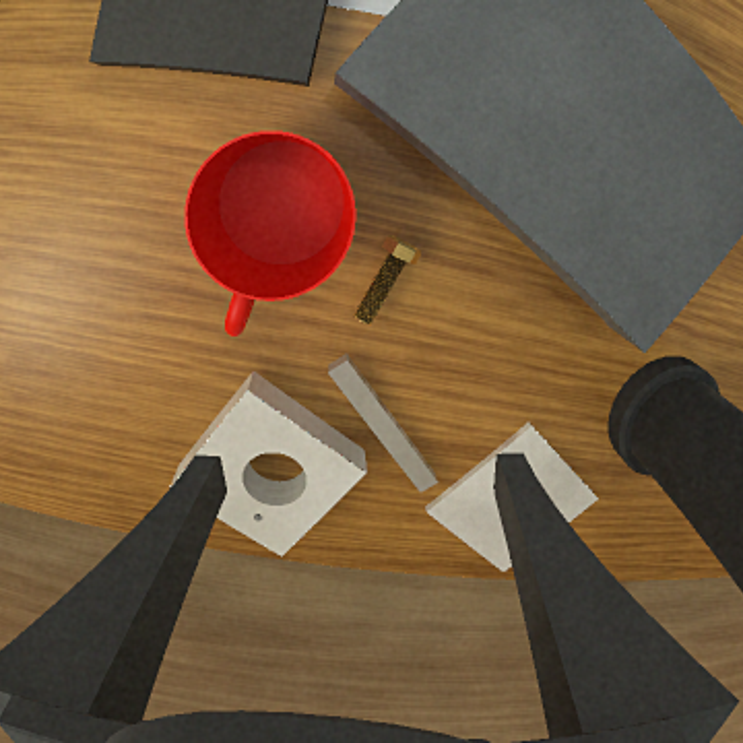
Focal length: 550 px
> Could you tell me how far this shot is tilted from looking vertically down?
About 24 deg.
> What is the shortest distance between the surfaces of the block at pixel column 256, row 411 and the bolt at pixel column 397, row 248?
About 6.8 centimetres.
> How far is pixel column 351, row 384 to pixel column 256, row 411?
About 5.9 centimetres.
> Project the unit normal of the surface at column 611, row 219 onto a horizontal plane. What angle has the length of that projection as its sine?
About 0 deg.
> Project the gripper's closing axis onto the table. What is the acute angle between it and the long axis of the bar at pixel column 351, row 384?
About 59 deg.
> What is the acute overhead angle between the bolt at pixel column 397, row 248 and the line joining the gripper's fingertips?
About 60 deg.
